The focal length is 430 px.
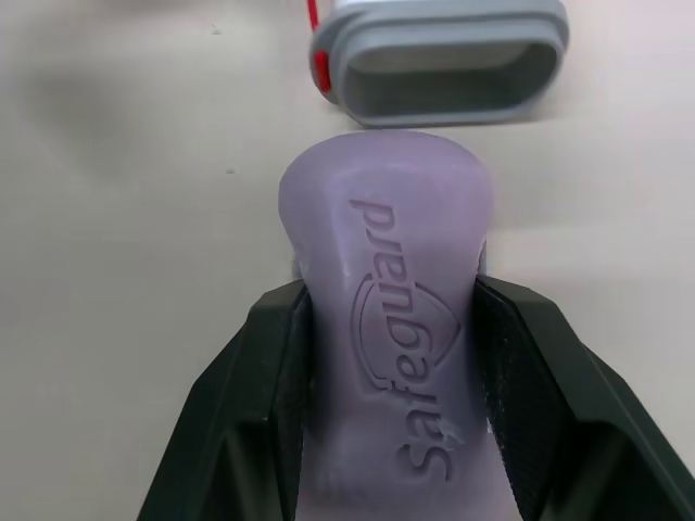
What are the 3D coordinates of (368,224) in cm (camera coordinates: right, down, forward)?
(0.4, -0.8, 8.5)

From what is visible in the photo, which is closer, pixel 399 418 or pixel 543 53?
pixel 399 418

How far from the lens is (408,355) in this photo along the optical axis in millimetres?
78

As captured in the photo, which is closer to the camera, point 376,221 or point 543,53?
point 376,221

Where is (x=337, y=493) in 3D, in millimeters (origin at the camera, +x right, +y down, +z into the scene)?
(-2, 43, 78)

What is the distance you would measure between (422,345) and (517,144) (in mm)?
88

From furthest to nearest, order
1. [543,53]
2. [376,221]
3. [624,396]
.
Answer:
[543,53]
[376,221]
[624,396]

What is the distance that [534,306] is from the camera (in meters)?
0.07

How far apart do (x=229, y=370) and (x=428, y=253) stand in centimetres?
4.3

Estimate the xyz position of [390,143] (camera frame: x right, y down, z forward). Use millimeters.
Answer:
(9, -27, 97)

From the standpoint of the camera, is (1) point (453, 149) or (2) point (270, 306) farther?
(1) point (453, 149)

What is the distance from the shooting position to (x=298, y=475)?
0.229ft

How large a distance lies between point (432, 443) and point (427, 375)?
0.041 feet

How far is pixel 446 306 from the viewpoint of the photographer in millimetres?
81

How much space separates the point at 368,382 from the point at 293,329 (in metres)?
0.02

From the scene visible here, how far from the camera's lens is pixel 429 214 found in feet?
0.29

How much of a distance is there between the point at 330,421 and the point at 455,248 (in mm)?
42

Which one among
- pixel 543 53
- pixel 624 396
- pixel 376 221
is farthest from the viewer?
pixel 543 53

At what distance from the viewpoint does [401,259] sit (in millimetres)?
83

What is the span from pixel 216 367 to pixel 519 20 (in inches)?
4.36

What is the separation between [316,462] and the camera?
80 mm

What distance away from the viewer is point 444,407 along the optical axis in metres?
0.08

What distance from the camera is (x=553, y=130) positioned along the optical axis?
0.458ft
